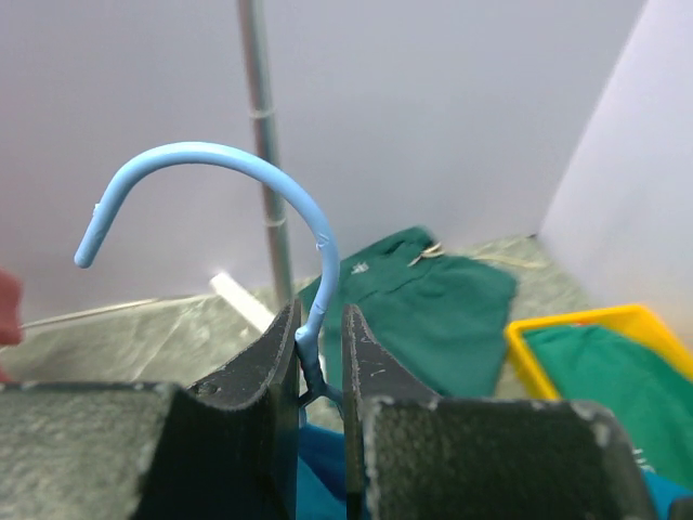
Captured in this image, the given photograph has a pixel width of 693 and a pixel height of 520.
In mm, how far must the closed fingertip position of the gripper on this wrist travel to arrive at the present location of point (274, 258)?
353

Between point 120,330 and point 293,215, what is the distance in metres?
0.32

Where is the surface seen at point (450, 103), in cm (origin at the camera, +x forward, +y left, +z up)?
(63.8, -16.0, 24.1)

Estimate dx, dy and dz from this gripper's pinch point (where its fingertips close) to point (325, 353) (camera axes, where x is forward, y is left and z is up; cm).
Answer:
(47.4, 2.3, -11.6)

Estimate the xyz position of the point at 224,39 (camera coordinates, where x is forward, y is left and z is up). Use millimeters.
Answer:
(496, 142, 263)

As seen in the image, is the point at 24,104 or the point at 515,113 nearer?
the point at 24,104

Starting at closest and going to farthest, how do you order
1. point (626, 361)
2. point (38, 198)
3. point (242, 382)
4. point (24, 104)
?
point (242, 382) < point (24, 104) < point (38, 198) < point (626, 361)

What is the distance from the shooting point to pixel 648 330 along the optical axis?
0.65 metres

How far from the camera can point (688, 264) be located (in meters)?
0.62

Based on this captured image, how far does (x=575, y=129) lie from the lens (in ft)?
2.44

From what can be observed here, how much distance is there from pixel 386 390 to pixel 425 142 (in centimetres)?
64.3

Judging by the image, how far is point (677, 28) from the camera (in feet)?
1.91

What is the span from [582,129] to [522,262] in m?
0.26

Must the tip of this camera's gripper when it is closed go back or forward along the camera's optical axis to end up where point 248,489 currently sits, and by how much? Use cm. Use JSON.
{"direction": "back", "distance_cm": 8.8}

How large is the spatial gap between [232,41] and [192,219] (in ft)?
0.85

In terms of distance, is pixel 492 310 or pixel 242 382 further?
pixel 492 310

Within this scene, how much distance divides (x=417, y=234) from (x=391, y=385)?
70.8cm

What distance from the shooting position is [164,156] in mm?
106

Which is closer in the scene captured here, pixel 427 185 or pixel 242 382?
pixel 242 382

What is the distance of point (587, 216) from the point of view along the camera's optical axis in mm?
773

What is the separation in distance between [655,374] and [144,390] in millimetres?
738

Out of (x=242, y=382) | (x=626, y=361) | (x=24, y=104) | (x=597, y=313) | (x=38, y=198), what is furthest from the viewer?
(x=597, y=313)

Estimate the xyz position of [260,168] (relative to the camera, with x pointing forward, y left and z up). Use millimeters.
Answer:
(106, 21, 24)

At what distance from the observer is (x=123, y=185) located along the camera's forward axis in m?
0.11

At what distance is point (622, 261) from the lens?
0.72 m

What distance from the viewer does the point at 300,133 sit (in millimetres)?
601

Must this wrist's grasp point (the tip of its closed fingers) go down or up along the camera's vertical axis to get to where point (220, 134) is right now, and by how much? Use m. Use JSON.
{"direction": "up", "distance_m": 0.190}
